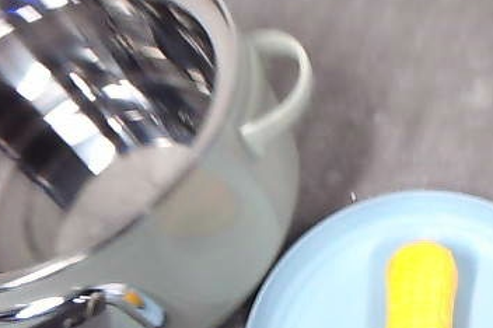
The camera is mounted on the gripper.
For a narrow frame that holds only half the photo, left or right, which half should go in so the corn is included?
Answer: Right.
A hand reaching in from which edge of the photo is less likely to knock the corn, right or left?
Answer: Left.
